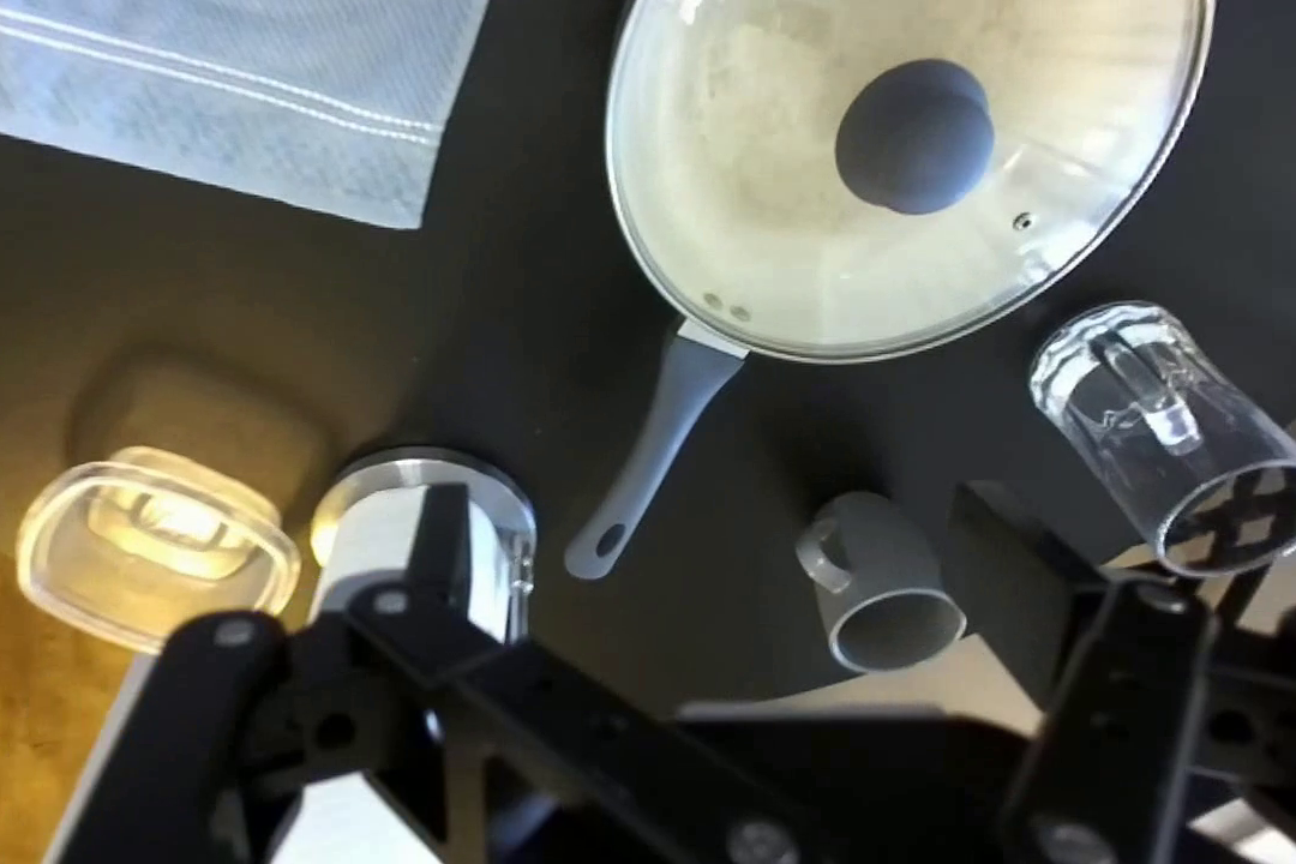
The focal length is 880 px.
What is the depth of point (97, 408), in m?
0.573
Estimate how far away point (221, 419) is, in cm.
58.0
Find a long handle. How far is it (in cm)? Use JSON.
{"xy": [666, 444], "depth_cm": 50.8}
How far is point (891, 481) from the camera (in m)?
0.628
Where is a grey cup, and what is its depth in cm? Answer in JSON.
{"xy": [886, 575], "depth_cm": 54.3}
